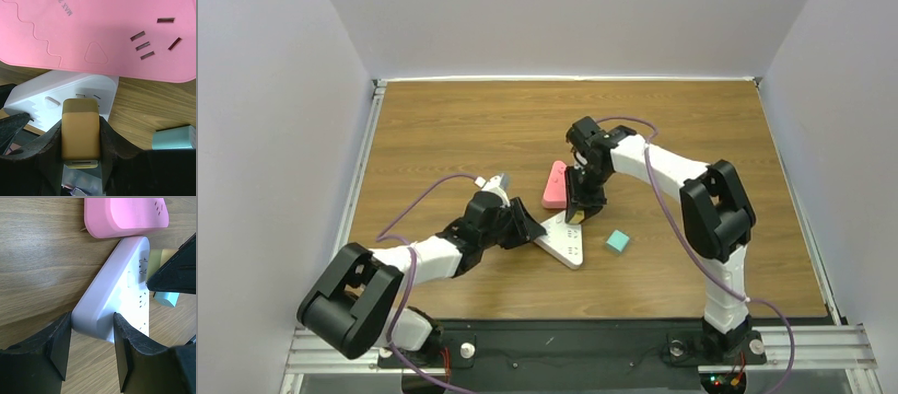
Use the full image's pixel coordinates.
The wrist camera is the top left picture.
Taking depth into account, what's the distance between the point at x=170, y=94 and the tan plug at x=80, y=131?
8.8cm
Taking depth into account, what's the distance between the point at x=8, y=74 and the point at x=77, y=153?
15.2cm
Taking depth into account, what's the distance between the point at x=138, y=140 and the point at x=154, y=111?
7.0cm
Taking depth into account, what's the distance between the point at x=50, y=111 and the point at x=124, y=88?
7.6cm
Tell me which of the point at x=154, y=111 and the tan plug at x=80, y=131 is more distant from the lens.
the point at x=154, y=111
